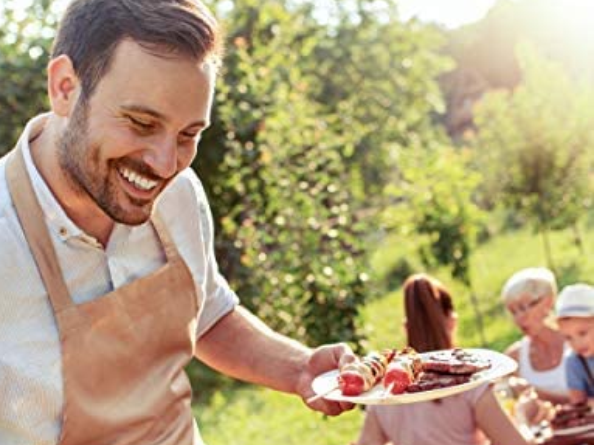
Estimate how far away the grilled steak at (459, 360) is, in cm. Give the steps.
Edge pixels: (419, 362), (489, 362)
Real size ≈ 15.7 cm
Size in pixels = 489 - 419 = 70 px
Focal length ≈ 1270 px
Distance from the camera = focal length · real size / size in pixels = 1270 · 15.7 / 70 = 284.8 cm
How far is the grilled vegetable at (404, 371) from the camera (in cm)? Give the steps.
Edge pixels: (413, 350), (389, 393)
Real size ≈ 10.7 cm
Size in pixels = √((413 - 389)² + (393 - 350)²) = 49 px
Distance from the camera = focal length · real size / size in pixels = 1270 · 10.7 / 49 = 277.3 cm
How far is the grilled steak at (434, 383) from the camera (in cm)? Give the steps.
Edge pixels: (413, 383), (471, 376)
Real size ≈ 12.9 cm
Size in pixels = √((471 - 413)² + (383 - 376)²) = 58 px
Distance from the camera = focal length · real size / size in pixels = 1270 · 12.9 / 58 = 282.5 cm
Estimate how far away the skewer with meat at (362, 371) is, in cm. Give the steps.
Edge pixels: (338, 382), (393, 354)
Real size ≈ 13.1 cm
Size in pixels = √((393 - 338)² + (382 - 354)²) = 62 px
Distance from the camera = focal length · real size / size in pixels = 1270 · 13.1 / 62 = 268.3 cm
